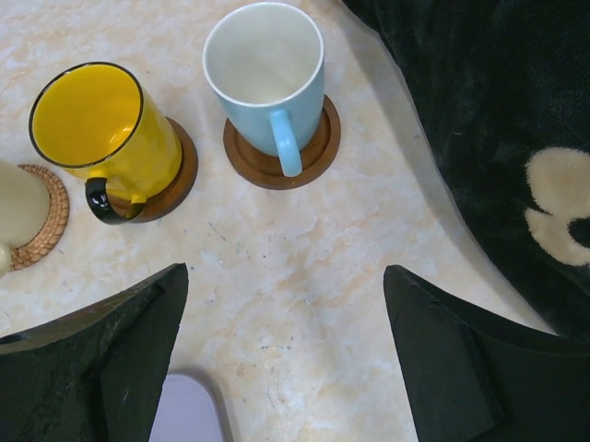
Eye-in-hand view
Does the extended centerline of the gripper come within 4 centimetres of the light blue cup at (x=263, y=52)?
Yes.
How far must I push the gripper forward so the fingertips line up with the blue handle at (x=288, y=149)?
About 4.0 inches.
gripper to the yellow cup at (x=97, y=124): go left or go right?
Left.
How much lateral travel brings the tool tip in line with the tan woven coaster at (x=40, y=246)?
9.2 inches left.
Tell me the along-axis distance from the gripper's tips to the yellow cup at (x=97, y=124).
About 7.4 inches.
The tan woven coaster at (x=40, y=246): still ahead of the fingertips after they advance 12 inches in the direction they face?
No.
